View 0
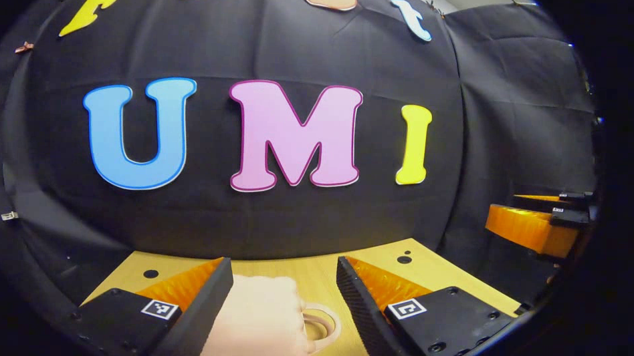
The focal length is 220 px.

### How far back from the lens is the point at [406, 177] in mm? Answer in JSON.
{"value_mm": 746}

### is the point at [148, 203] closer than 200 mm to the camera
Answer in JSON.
{"value": false}

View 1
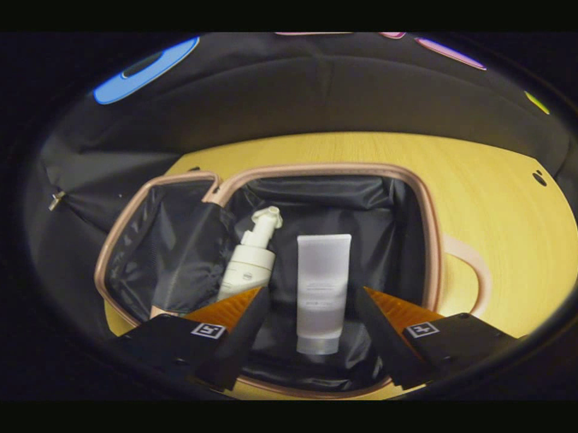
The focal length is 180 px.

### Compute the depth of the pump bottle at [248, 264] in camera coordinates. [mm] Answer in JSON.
{"value_mm": 165}

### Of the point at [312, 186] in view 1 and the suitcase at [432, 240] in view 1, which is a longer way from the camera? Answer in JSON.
{"value": "point at [312, 186] in view 1"}

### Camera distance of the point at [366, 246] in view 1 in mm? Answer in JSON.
{"value_mm": 176}

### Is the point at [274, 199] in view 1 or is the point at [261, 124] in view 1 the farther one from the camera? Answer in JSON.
{"value": "point at [261, 124] in view 1"}

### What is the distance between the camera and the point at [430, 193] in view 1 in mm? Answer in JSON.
{"value_mm": 135}

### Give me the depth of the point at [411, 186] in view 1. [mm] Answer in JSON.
{"value_mm": 155}

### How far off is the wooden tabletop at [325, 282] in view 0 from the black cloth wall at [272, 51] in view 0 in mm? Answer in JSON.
{"value_mm": 745}

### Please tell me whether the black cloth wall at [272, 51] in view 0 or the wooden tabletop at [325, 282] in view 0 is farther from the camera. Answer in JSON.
{"value": "wooden tabletop"}

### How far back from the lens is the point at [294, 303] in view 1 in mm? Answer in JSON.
{"value_mm": 164}

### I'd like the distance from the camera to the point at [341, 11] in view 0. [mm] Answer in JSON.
{"value_mm": 517}

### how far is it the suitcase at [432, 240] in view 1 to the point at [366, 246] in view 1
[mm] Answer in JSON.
{"value_mm": 74}

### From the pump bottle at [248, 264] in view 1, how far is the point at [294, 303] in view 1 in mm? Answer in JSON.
{"value_mm": 64}

